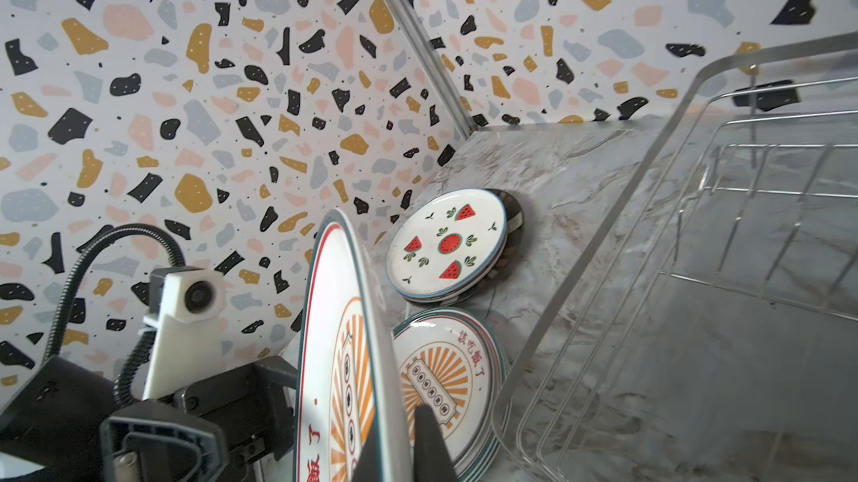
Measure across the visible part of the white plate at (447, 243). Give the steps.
True size ~ 20.2 cm
Opposite edges: (387, 273), (505, 216)
Size in pixels = sqrt((505 - 387)**2 + (273 - 216)**2) = 131 px
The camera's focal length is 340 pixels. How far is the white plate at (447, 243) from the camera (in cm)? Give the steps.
Depth = focal length * true size / size in pixels = 340 * 20.2 / 131 = 52.4 cm
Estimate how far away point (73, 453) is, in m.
0.207
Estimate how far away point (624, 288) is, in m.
0.358
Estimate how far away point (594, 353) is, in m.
0.329
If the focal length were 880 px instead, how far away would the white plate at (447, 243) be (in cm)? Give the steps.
Depth = focal length * true size / size in pixels = 880 * 20.2 / 131 = 135.7 cm
